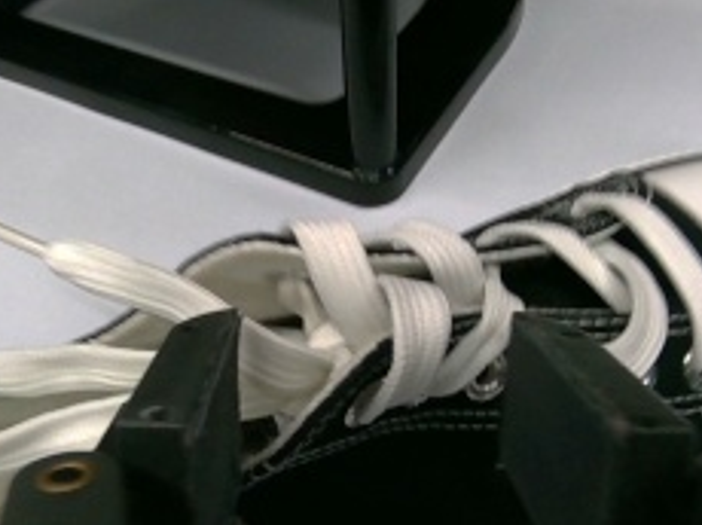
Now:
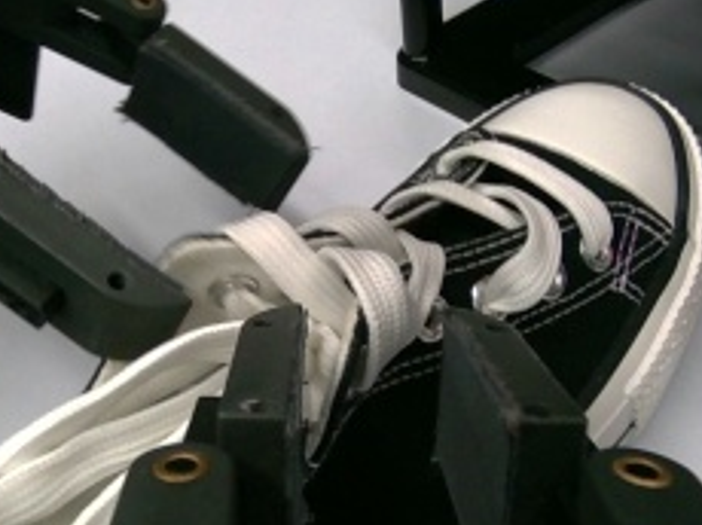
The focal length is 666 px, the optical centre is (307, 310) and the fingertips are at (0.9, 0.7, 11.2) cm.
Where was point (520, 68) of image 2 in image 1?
[15, 16]
